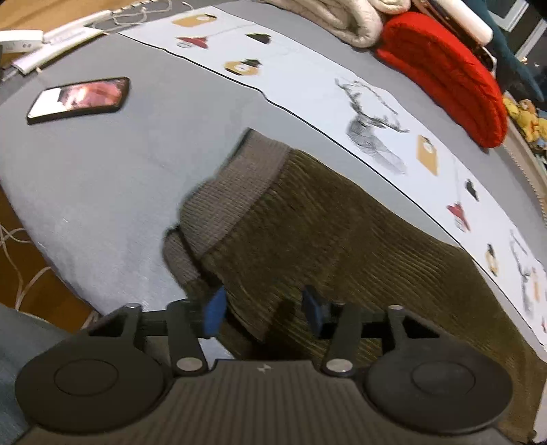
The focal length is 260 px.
Question: How far back from the lens is the grey bed cover @ (113, 170)?
Answer: 23.1 cm

Question: The beige blanket @ (342, 20) — depth?
Answer: 60.2 cm

Question: Can you estimate how far the phone @ (80, 99) is from the grey bed cover @ (113, 170)?
Answer: 15.3 cm

Question: Pixel (194, 221) — depth?
Answer: 17.9 cm

Question: From where this photo was taken, how far away is the white printed strip @ (376, 113)?
Answer: 44.7 cm

